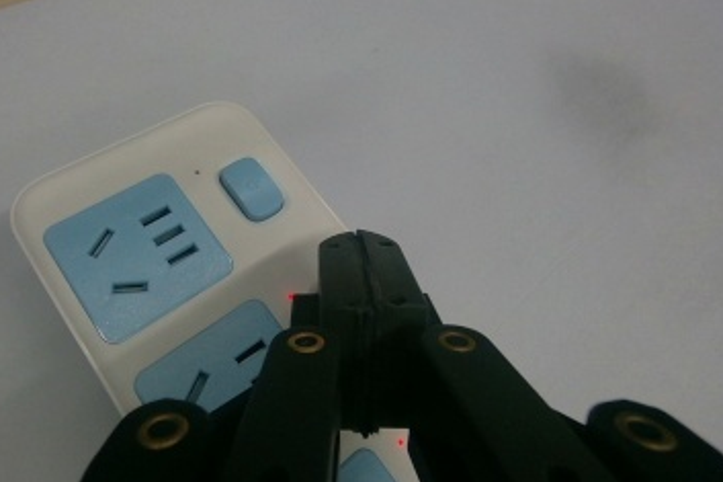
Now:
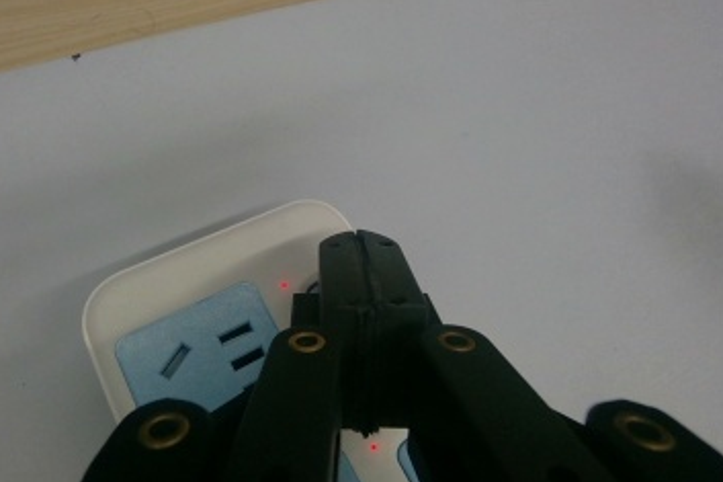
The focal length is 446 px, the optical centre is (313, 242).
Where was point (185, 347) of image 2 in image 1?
[110, 231]
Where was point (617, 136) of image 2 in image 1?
[521, 40]
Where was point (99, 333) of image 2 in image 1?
[27, 226]
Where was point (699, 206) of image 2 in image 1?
[601, 94]
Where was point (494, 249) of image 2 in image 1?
[411, 147]
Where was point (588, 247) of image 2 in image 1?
[500, 137]
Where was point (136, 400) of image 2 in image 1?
[68, 278]
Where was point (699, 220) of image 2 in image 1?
[601, 106]
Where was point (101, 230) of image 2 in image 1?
[32, 165]
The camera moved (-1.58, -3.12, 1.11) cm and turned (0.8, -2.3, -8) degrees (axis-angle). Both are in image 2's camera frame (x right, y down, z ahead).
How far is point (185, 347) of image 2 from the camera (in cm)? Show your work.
In image 1: (110, 231)
Lens distortion: small
Without the rotation = (110, 231) rotated by (-0.8, 2.3, 8) degrees = (134, 211)
Shift in y = 211 − 347 = -136 px
Pixels from centre = 211 − 242 = -31 px
Depth = (focal length × move down − pixels from centre × move ahead) / shift = (446 × (-3.12) − (-31) × 1.11) / (-136) = (-1391.52 − (-34.41)) / (-136) = -1357.11 / (-136) = 10.0 cm
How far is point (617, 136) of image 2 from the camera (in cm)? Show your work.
In image 1: (521, 40)
Lens distortion: small
Without the rotation = (521, 40) rotated by (-0.8, 2.3, 8) degrees = (568, 76)
Shift in y = 76 − 136 = -60 px
Pixels from centre = 76 − 242 = -166 px
Depth = (focal length × move down − pixels from centre × move ahead) / shift = (446 × (-3.12) − (-166) × 1.11) / (-60) = (-1391.52 − (-184.26)) / (-60) = -1207.26 / (-60) = 20.1 cm
